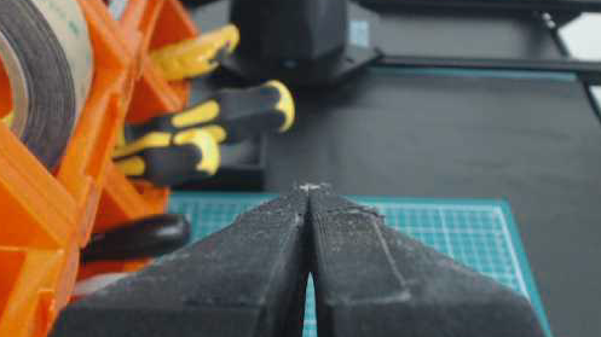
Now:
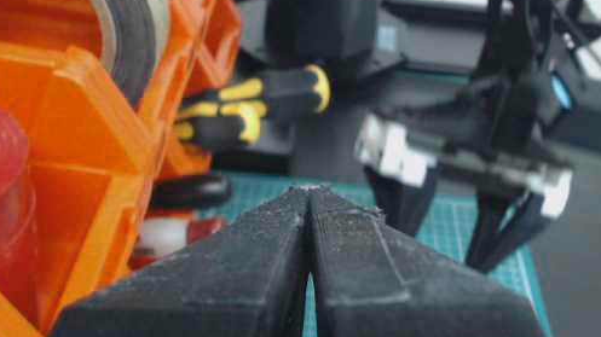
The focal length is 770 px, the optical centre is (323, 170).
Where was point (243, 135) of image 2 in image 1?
[200, 166]
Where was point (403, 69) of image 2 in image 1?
[379, 65]
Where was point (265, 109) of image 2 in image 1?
[224, 133]
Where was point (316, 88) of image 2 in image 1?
[278, 106]
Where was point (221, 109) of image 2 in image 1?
[175, 138]
